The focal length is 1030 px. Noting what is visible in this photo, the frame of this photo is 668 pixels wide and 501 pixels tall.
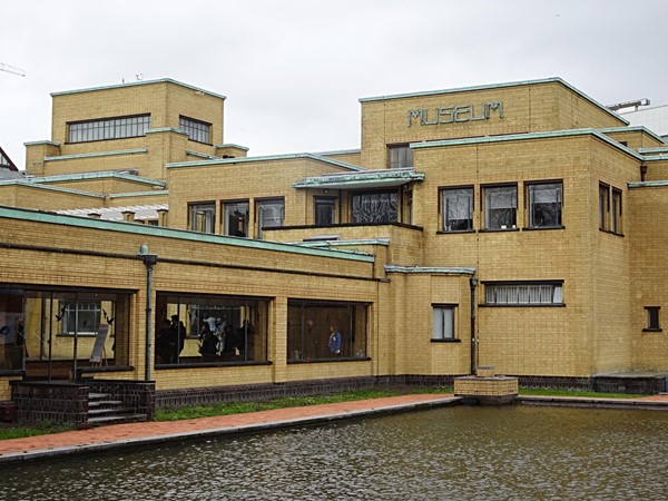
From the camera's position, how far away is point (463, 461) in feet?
59.3

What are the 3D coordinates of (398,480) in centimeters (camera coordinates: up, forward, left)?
(-358, 1599, -100)

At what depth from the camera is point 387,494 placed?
14703mm

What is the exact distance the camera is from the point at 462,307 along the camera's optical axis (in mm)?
35656

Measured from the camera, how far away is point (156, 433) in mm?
20547

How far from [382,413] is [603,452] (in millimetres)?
8116

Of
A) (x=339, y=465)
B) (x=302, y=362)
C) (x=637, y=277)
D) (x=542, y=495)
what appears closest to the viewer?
(x=542, y=495)

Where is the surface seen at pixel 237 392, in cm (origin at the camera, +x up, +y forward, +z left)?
(-393, 2839, 266)

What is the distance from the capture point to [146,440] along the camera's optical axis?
19.4 m

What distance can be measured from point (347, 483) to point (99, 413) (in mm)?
8501

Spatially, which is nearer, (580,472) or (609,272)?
(580,472)

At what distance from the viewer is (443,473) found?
16688mm

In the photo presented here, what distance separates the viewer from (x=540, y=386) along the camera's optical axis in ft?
114

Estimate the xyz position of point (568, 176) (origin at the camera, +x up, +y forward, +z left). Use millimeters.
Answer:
(2522, 34969, -7985)

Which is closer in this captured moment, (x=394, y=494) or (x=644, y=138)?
(x=394, y=494)

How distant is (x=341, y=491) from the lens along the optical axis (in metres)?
15.0

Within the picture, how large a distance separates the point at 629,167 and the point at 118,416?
2345 centimetres

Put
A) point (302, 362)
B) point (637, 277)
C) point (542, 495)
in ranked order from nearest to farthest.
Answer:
point (542, 495) → point (302, 362) → point (637, 277)

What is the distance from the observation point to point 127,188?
51250 millimetres

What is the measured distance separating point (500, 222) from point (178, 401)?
589 inches

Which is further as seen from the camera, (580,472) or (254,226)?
(254,226)

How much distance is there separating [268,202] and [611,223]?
13444 mm

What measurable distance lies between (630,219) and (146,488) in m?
27.5
